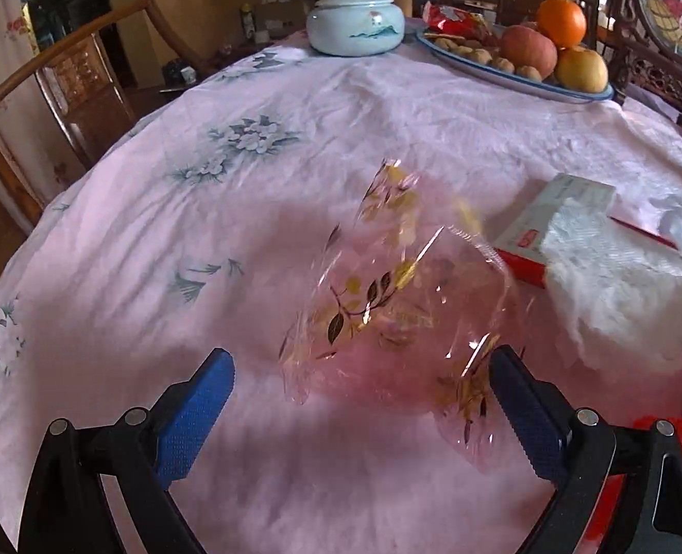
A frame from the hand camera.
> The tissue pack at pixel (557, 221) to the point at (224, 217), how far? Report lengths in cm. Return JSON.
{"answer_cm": 18.8}
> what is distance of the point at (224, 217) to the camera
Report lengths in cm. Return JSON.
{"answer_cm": 18.4}
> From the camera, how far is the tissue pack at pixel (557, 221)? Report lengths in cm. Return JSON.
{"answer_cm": 13.1}
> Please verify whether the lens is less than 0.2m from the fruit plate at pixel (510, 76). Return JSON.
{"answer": false}
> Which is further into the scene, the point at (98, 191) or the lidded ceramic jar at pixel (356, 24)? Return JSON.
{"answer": "lidded ceramic jar at pixel (356, 24)"}
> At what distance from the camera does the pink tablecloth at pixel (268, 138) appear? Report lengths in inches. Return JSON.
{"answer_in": 9.0}
